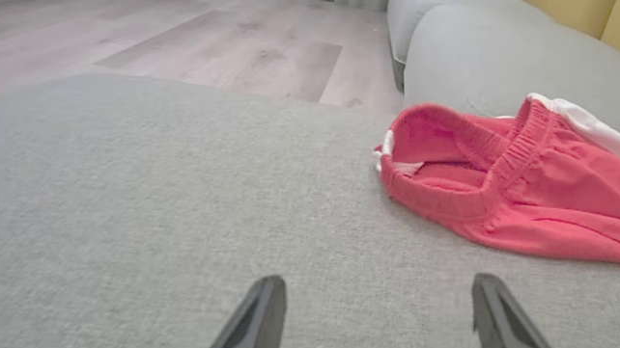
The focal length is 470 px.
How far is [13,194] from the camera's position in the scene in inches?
10.27

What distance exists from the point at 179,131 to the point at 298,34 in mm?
2246

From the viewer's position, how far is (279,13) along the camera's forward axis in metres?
2.886

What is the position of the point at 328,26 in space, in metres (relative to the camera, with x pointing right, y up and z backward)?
(0.115, 0.809, -2.789)

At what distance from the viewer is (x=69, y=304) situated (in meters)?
0.191

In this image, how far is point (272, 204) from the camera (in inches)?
10.31

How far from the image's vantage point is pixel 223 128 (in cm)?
35.7

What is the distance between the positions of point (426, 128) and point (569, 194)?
0.094 meters

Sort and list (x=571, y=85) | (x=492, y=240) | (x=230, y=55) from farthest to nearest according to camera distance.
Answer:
1. (x=230, y=55)
2. (x=571, y=85)
3. (x=492, y=240)

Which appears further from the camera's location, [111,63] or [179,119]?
[111,63]

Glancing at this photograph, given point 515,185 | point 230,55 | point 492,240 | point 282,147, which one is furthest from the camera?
point 230,55

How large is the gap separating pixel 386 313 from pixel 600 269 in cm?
12.7

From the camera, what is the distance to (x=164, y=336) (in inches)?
7.07

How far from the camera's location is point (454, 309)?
0.198 meters

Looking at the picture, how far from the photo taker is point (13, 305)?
190mm

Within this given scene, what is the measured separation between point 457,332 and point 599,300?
0.081 metres

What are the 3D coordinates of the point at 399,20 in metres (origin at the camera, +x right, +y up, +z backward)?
(0.362, 0.608, -1.972)

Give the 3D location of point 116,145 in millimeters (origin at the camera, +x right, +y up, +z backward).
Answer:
(-120, 17, -320)

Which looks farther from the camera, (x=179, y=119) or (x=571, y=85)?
(x=571, y=85)

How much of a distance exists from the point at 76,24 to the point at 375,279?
2.195m

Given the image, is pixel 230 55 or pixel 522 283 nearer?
pixel 522 283

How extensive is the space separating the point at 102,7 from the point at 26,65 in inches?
36.93

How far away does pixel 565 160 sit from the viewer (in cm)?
26.5
